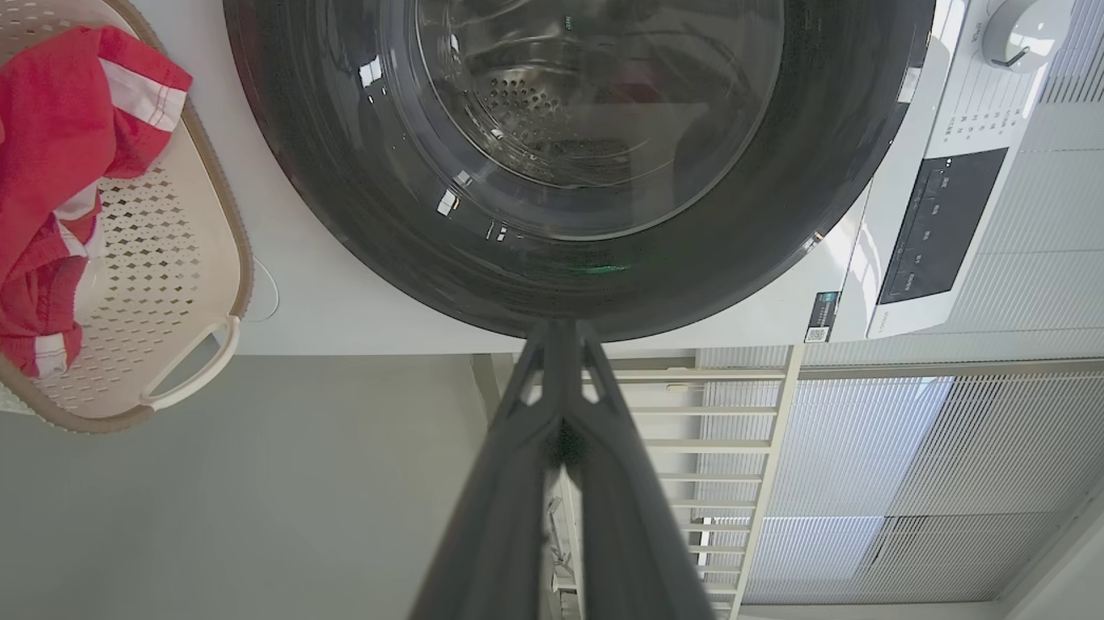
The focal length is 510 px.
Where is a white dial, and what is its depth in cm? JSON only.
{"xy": [1021, 29], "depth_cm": 36.4}
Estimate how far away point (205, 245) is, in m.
0.482
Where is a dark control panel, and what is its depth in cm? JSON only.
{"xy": [941, 221], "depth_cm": 47.7}
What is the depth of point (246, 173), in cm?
46.5
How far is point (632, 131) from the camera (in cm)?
43.1
